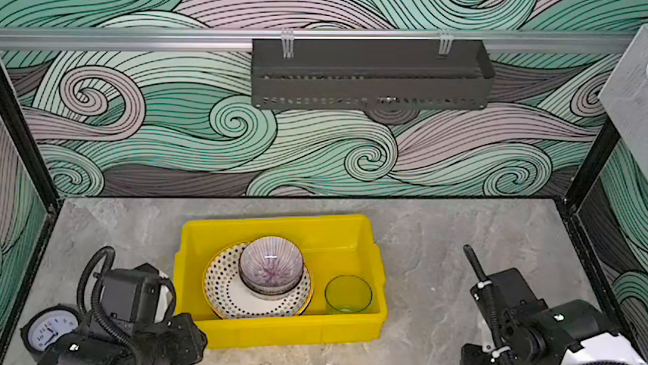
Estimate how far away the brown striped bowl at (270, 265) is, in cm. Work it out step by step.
True span ≈ 11.9 cm
Edge pixels: (238, 265), (303, 265)
Span in the image = 303 − 238 = 65 px
Focal length ≈ 550 px
Depth = focal length × true span ÷ span in the image = 550 × 11.9 ÷ 65 = 100.7 cm
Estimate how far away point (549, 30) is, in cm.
97.2
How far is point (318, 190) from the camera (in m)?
1.277
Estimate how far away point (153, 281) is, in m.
0.625
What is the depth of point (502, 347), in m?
0.609
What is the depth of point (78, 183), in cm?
124.8
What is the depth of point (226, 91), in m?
1.077
